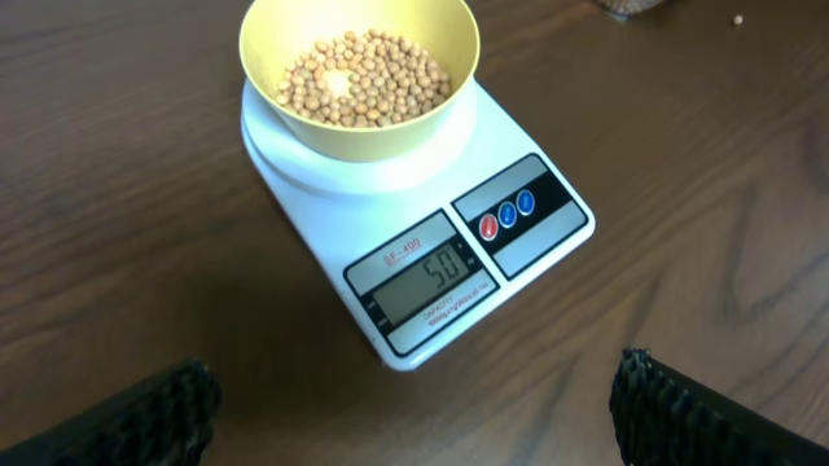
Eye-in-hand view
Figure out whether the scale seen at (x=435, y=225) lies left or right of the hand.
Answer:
Should be right.
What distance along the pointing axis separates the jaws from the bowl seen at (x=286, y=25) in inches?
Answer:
About 7.3 inches, forward only.
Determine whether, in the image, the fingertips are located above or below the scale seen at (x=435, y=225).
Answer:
The fingertips appear below the scale seen at (x=435, y=225) in the image.
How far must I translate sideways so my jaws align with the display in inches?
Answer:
It comes to 0.3 inches right.
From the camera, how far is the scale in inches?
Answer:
Approximately 9.3 inches.
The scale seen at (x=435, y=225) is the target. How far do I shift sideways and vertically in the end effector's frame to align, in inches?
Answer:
Move the gripper 0.4 inches right and 1.1 inches down.
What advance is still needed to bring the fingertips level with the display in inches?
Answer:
About 4.8 inches along the axis.
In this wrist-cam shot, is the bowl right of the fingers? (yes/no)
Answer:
no
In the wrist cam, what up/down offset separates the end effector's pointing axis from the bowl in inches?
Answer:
Nudge it 2.9 inches up.
